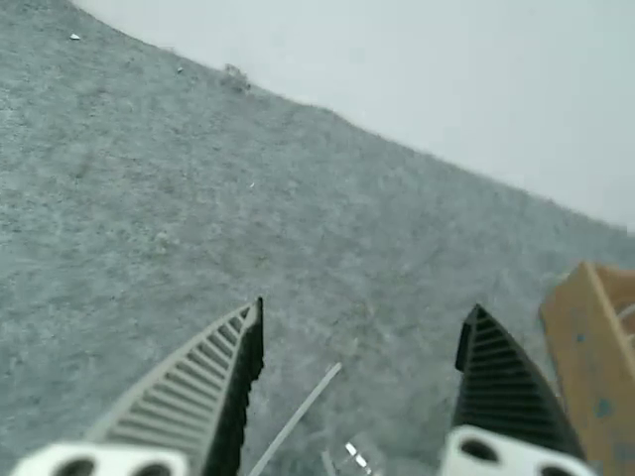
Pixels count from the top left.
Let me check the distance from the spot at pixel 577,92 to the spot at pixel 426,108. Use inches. About 4.9 in
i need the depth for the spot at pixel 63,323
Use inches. About 8.0 in
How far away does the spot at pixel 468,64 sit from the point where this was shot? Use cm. About 39.5 cm
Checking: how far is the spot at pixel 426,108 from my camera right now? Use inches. About 16.9 in
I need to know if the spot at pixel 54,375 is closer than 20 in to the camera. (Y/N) Y
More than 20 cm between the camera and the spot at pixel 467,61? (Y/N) Y
